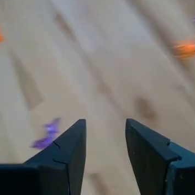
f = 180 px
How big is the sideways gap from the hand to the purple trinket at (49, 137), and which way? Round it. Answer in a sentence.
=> With respect to the gripper tips, the lateral displacement of the purple trinket at (49, 137) is 7 cm left.
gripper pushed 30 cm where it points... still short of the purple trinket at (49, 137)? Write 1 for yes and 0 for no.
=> 0
